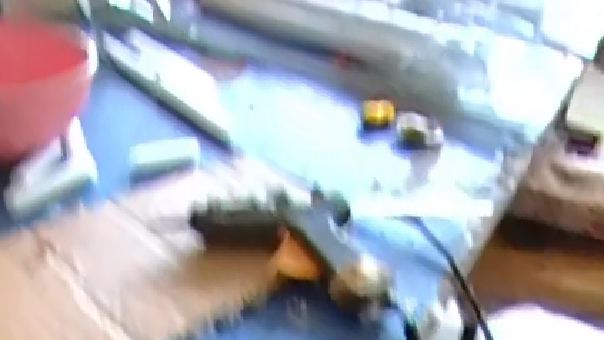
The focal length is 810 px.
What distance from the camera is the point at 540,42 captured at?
0.900 metres

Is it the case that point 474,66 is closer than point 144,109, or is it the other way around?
point 144,109

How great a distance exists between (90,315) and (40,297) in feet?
0.106

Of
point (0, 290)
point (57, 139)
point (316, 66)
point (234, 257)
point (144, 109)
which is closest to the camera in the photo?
point (0, 290)

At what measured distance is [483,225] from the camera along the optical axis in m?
0.617

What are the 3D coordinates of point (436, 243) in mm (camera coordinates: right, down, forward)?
(95, 52, 575)

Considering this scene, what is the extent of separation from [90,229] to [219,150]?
0.157 meters

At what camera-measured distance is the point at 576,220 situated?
0.970 metres

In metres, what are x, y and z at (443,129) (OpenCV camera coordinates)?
(0.128, -0.037, 0.739)

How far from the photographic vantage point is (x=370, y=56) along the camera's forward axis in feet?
2.797

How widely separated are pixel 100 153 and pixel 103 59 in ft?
0.583

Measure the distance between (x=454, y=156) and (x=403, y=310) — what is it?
236 mm

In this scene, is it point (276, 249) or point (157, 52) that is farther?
point (157, 52)

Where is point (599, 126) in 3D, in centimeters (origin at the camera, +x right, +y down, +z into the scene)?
(66.1, -9.7, 182.5)

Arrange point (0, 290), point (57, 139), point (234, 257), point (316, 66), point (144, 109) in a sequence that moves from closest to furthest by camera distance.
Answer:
point (0, 290), point (234, 257), point (57, 139), point (144, 109), point (316, 66)

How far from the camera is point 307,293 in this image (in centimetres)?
50.5

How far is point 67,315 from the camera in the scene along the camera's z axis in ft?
1.516

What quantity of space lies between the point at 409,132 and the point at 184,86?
8.42 inches

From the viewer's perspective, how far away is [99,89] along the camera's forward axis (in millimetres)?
746

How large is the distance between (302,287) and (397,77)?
340 mm

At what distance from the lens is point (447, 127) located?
0.743 metres

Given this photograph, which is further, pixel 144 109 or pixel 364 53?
pixel 364 53

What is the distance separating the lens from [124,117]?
0.734 metres
